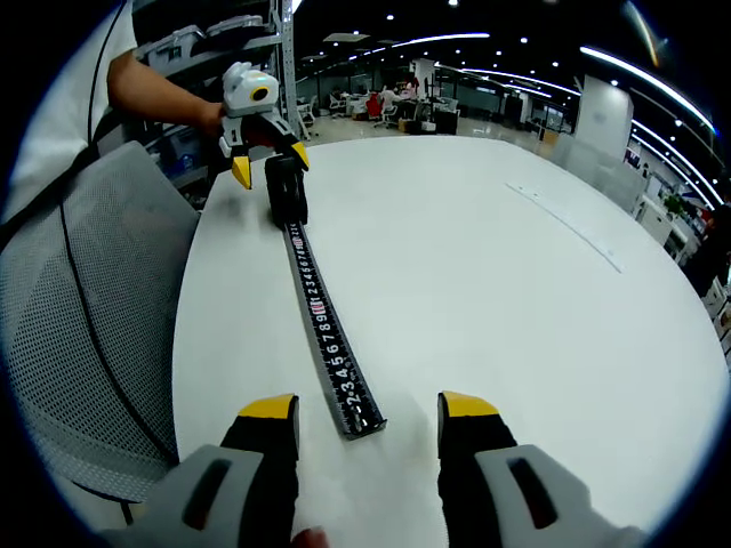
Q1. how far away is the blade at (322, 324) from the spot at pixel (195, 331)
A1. 128 millimeters.

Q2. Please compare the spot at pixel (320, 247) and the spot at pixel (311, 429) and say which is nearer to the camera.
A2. The spot at pixel (311, 429).

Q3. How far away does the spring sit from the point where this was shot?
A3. No spring in this image.

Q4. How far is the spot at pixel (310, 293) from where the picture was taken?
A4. 197 millimeters.

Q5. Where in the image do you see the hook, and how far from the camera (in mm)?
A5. (362, 426), 119 millimeters

